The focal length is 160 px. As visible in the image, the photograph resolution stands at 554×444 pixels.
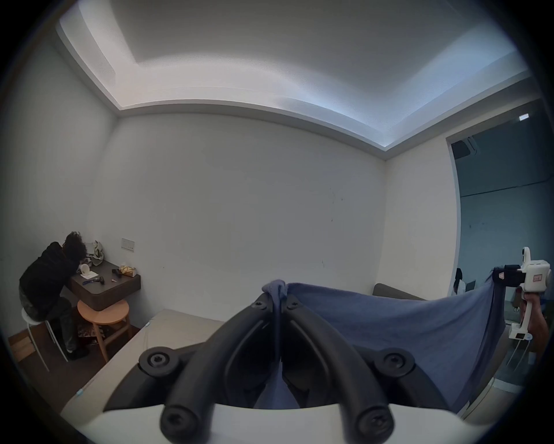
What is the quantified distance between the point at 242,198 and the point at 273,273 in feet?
2.156

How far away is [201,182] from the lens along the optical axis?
1.237m

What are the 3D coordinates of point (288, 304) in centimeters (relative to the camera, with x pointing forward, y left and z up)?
(9.0, -0.6, -4.8)

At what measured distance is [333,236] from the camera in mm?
1402

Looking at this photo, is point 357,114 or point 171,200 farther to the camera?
point 357,114

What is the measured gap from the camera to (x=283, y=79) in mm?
1148

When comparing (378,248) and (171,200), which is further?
(378,248)

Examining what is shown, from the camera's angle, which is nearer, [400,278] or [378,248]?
[400,278]

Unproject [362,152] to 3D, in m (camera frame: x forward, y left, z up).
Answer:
(1.521, -0.924, 0.756)

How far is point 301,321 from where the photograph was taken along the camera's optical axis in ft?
0.240

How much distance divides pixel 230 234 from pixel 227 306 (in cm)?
60.7

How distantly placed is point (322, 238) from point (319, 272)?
29.6cm

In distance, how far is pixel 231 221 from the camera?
49.76 inches

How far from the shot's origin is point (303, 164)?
4.566ft

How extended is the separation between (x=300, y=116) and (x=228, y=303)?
1731mm

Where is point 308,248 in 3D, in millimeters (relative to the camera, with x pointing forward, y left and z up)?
(1357, -263, -218)

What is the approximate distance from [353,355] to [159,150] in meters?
1.748

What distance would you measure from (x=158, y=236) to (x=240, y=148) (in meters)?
1.034

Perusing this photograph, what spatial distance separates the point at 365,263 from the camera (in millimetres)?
1446

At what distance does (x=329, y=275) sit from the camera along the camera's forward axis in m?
1.378

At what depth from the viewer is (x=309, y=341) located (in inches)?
2.41
